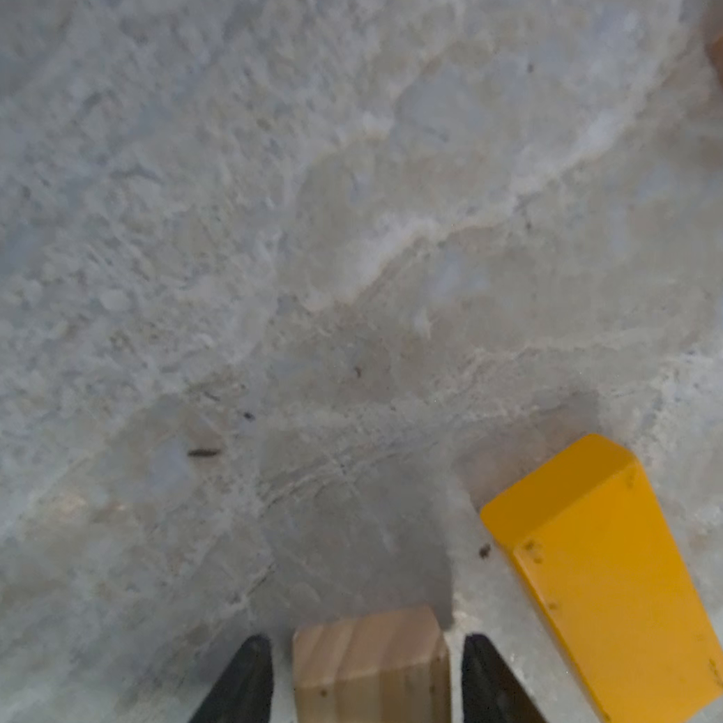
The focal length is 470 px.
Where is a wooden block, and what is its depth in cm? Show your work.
Pixel: (371, 666)
Edge pixels: (298, 715), (450, 698)
Apparent span = √((450 − 298)² + (715 − 698)²) = 153 px
Actual span ≈ 2.7 cm
Distance from the camera = focal length × actual span ÷ apparent span = 470 × 2.7 ÷ 153 = 8.3 cm
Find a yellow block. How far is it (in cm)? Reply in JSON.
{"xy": [576, 523], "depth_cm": 8.4}
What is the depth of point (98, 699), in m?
0.09
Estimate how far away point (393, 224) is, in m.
0.08
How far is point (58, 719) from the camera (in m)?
0.09
